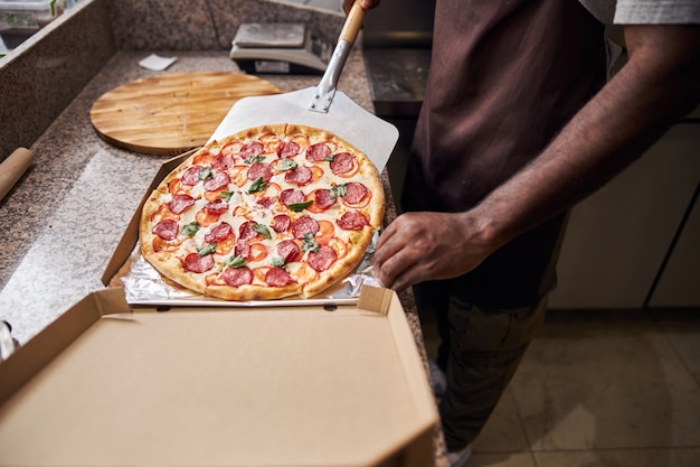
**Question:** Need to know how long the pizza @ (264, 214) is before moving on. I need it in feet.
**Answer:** 1.1 feet

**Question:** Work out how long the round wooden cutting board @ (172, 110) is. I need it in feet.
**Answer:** 1.0 feet

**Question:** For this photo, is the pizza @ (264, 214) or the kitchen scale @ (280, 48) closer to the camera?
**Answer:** the pizza

